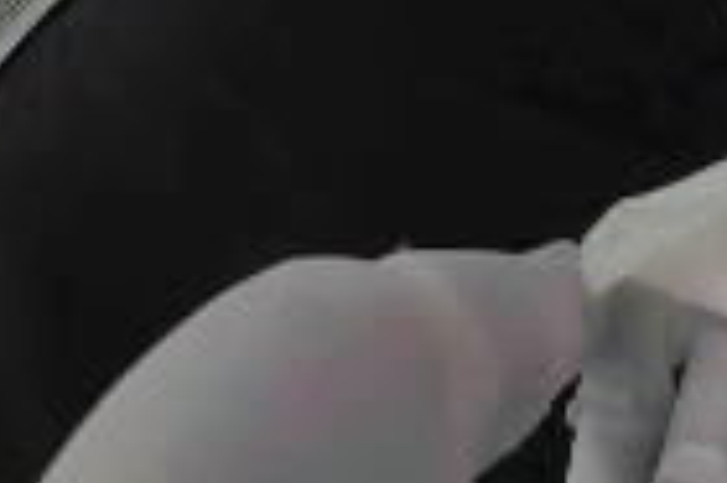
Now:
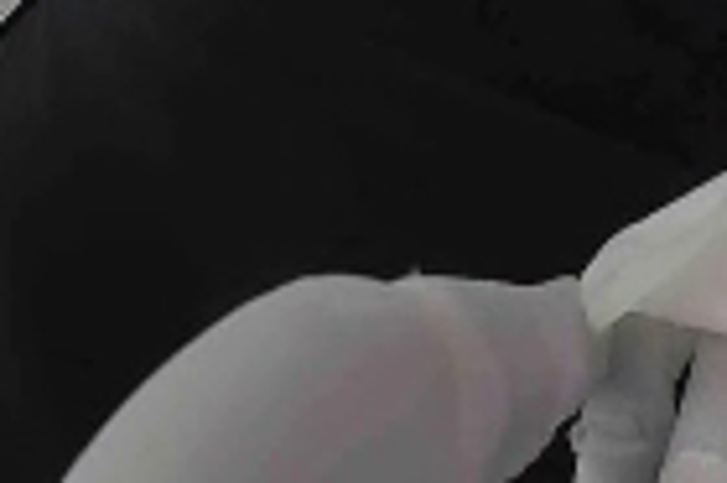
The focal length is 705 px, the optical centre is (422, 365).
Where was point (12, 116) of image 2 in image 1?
[23, 145]
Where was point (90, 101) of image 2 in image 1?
[100, 127]
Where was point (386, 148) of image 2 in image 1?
[395, 164]
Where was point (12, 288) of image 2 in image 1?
[25, 315]
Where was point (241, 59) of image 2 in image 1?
[249, 81]
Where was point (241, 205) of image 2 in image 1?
[252, 226]
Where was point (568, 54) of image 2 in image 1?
[575, 65]
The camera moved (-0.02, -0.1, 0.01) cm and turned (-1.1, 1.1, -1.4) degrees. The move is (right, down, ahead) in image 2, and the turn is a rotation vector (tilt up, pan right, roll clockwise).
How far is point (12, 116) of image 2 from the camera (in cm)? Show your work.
In image 1: (23, 145)
Lens distortion: too large to triangulate
Estimated depth ≈ 109.0 cm
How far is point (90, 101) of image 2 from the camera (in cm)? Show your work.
In image 1: (100, 127)
Lens distortion: too large to triangulate
Estimated depth ≈ 106.6 cm
